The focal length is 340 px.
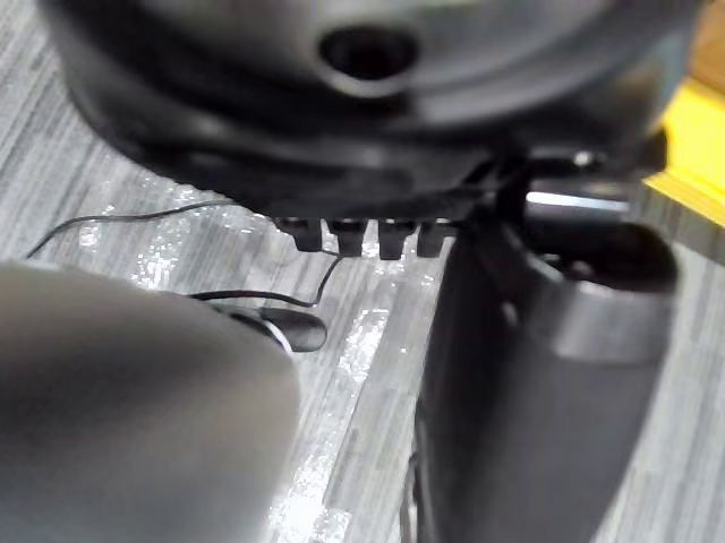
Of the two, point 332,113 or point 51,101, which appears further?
point 51,101

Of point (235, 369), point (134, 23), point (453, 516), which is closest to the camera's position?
point (134, 23)

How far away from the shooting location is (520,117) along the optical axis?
46mm

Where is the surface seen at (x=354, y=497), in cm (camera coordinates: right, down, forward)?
(-4.4, 38.7, 62.7)

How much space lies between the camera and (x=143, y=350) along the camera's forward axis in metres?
0.075

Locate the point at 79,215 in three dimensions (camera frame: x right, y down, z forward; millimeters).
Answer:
(-522, -129, 589)

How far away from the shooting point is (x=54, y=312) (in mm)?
64

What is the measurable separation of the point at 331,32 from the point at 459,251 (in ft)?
0.134

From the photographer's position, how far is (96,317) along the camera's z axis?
0.069 meters

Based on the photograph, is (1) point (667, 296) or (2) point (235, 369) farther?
(2) point (235, 369)

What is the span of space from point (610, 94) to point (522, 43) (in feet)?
0.047

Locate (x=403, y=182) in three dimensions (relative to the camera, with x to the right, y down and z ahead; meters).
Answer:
(0.004, -0.017, 0.054)

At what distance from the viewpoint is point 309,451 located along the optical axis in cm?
61.7

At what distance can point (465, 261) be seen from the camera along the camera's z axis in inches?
2.49

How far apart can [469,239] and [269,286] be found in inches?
24.32

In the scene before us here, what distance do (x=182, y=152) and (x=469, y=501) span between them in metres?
0.076

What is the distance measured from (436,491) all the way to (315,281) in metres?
0.600

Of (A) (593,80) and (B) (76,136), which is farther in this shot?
(B) (76,136)

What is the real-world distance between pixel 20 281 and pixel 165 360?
0.033 metres

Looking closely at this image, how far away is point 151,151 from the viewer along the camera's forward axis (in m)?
0.052

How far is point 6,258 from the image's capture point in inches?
22.59

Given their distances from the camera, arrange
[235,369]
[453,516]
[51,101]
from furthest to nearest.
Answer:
[51,101] > [235,369] > [453,516]

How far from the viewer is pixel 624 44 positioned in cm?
3.9
